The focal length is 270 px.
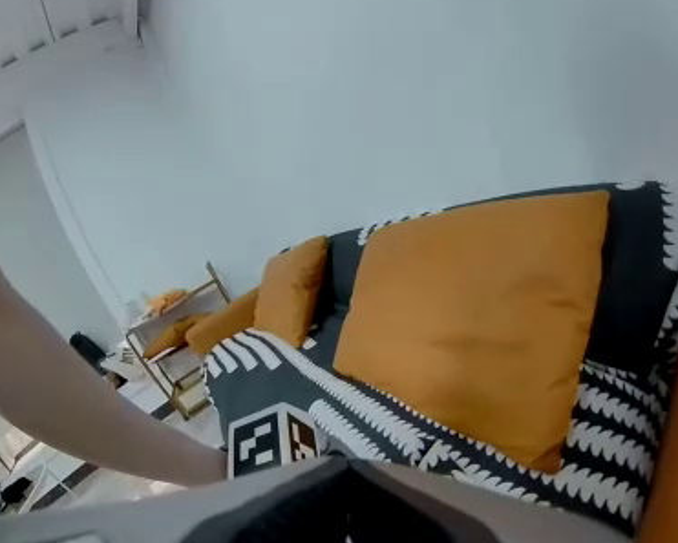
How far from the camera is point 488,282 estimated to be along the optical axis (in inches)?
14.60

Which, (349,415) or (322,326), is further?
(322,326)

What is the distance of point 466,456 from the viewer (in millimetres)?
300

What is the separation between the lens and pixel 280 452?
18.2 cm

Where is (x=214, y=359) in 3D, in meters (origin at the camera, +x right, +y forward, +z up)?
(-0.499, 1.013, -0.336)

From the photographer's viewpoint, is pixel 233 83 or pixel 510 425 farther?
pixel 233 83

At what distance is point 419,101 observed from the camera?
1.827 ft

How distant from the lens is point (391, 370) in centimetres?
47.1

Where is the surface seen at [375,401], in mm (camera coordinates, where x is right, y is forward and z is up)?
(70, 487, -247)

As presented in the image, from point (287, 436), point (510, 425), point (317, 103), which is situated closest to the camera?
point (287, 436)

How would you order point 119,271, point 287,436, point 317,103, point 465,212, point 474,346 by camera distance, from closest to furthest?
1. point 287,436
2. point 474,346
3. point 465,212
4. point 317,103
5. point 119,271

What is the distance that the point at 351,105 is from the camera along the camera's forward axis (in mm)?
693

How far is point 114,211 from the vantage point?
4.815 ft

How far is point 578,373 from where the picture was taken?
0.260m

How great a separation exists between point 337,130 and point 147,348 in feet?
4.963

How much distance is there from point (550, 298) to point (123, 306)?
6.308 ft

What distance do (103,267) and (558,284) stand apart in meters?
2.063

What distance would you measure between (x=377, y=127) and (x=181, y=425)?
1696 mm

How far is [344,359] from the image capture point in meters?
0.605

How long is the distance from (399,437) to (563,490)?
0.247m

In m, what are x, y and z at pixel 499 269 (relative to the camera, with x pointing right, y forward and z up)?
(0.230, 0.365, 0.008)

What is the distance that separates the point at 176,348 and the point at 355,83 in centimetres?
150.1
